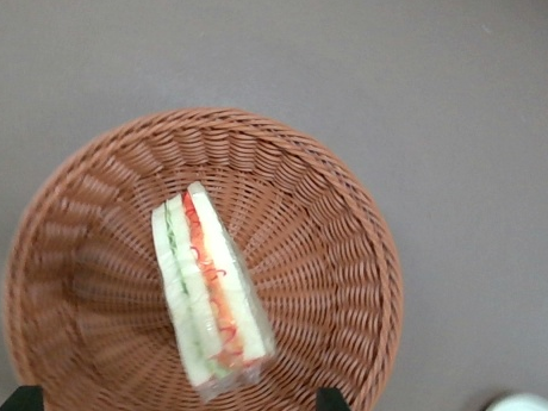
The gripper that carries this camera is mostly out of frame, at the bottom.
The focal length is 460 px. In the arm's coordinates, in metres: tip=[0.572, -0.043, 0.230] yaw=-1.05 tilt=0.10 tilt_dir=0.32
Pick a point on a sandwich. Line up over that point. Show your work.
Sandwich: pixel (209, 294)
Where the gripper would land: (192, 322)
Error right in the picture ≈ 0.010 m
Error up in the picture ≈ 0.015 m
Picture right, in the arm's axes = (cos(yaw), sin(yaw)) = (cos(-1.05), sin(-1.05)) = (0.498, -0.867)
Picture up, in the arm's axes = (-sin(yaw), cos(yaw)) = (0.867, 0.498)
Move = error right × picture right + error up × picture up = 0.010 × (0.498, -0.867) + 0.015 × (0.867, 0.498) = (0.018, -0.001) m
Goal = tip + move = (0.572, -0.043) + (0.018, -0.001) = (0.590, -0.044) m
Length of the move = √(0.018² + (-0.001)²) = 0.018 m
Lined up before the move (within 0.02 m)? 0.018 < 0.02, so yes
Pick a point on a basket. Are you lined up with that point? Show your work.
Basket: pixel (73, 349)
Where the gripper would land: (192, 322)
Error right in the picture ≈ -0.101 m
Error up in the picture ≈ -0.043 m
Picture right, in the arm's axes = (cos(yaw), sin(yaw)) = (cos(-1.05), sin(-1.05)) = (0.498, -0.867)
Picture up, in the arm's axes = (-sin(yaw), cos(yaw)) = (0.867, 0.498)
Move = error right × picture right + error up × picture up = -0.101 × (0.498, -0.867) + (-0.043) × (0.867, 0.498) = (-0.088, 0.066) m
Goal = tip + move = (0.572, -0.043) + (-0.088, 0.066) = (0.484, 0.023) m
Length of the move = √((-0.088)² + 0.066²) = 0.110 m
Lined up (within 0.02 m)? 0.110 ≥ 0.02, so no
